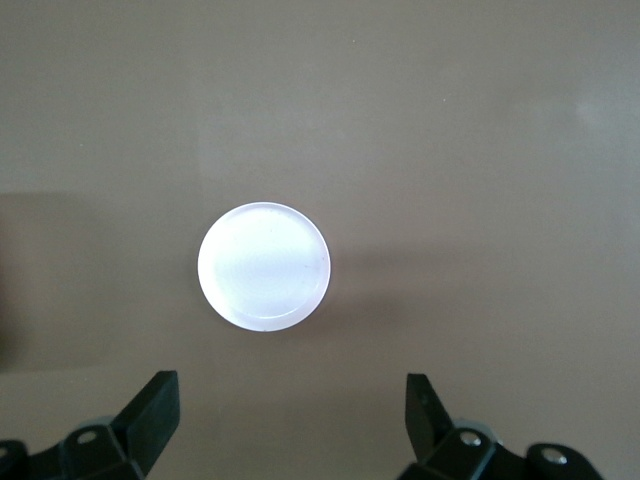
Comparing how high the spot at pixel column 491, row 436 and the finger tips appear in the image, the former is lower.
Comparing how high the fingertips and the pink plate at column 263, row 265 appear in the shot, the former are lower.
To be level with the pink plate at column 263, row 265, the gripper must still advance 39.5 centimeters.
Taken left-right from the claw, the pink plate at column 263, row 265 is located 7.1 centimeters to the left.
